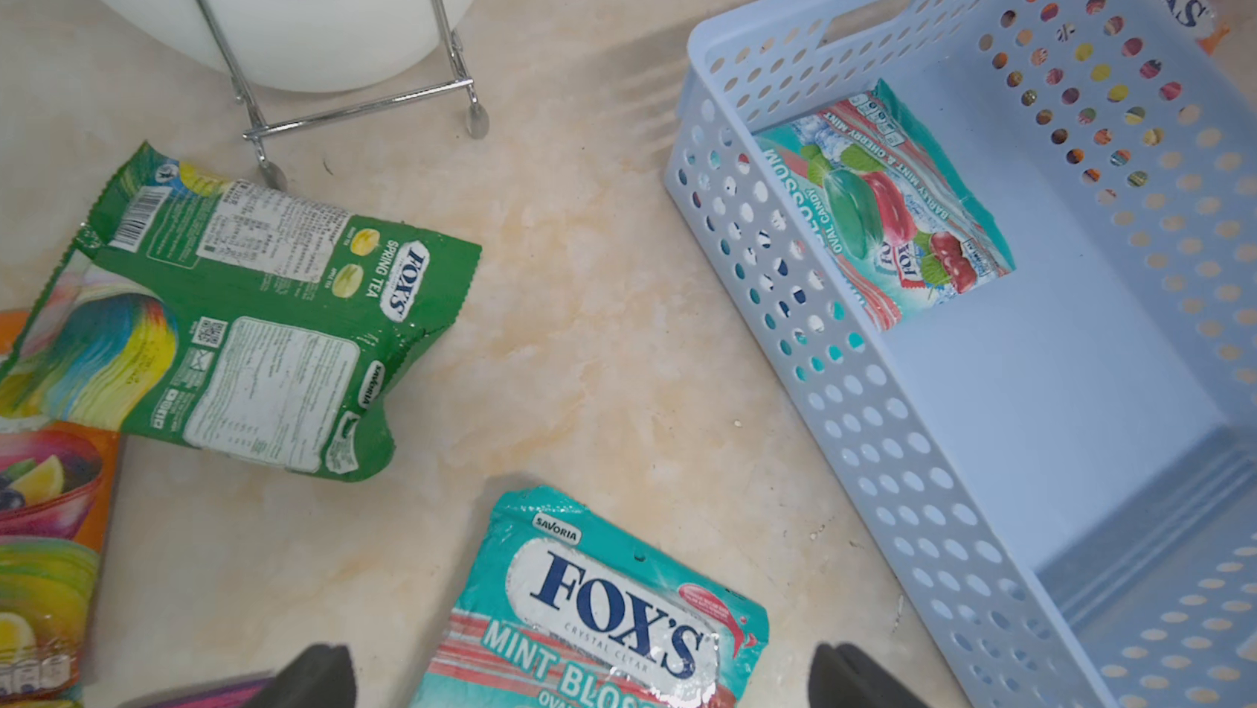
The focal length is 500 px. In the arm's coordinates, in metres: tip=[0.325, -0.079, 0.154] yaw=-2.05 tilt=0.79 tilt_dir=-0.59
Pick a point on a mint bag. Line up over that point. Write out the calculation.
Mint bag: pixel (593, 683)
Where the gripper would land: (537, 596)
Offset right in the picture ≈ 0.023 m
Offset up in the picture ≈ -0.031 m
Picture right, in the arm's axes = (cos(yaw), sin(yaw)) = (cos(-2.05), sin(-2.05)) = (-0.461, -0.887)
Picture up, in the arm's axes = (-sin(yaw), cos(yaw)) = (0.887, -0.461)
Move = offset right × picture right + offset up × picture up = 0.023 × (-0.461, -0.887) + (-0.031) × (0.887, -0.461) = (-0.038, -0.006) m
Goal = tip + move = (0.325, -0.079) + (-0.038, -0.006) = (0.287, -0.085) m
Distance to move = √((-0.038)² + (-0.006)²) = 0.038 m
Lined up before moving (within 0.02 m)? 0.038 ≥ 0.02, so no
